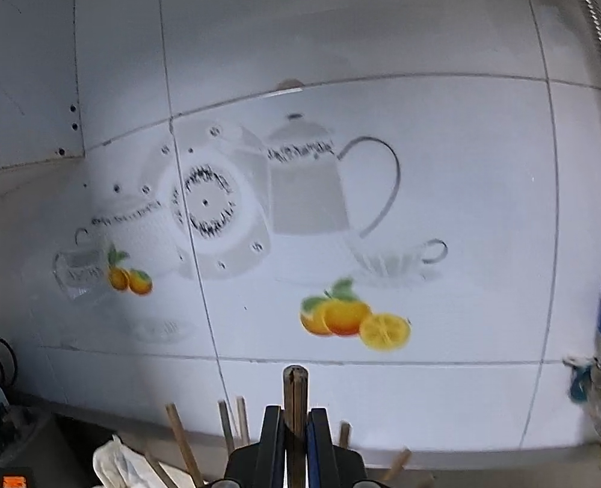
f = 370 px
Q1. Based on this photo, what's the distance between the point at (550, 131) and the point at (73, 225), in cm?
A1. 49.6 centimeters

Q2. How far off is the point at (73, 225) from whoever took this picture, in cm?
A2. 38.5 centimeters

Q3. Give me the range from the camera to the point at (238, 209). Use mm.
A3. 327 millimeters

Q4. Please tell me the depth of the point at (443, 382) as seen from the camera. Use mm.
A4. 311 millimeters

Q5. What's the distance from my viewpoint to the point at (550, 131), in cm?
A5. 24.1 centimeters

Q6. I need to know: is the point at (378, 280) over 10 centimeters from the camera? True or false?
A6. true

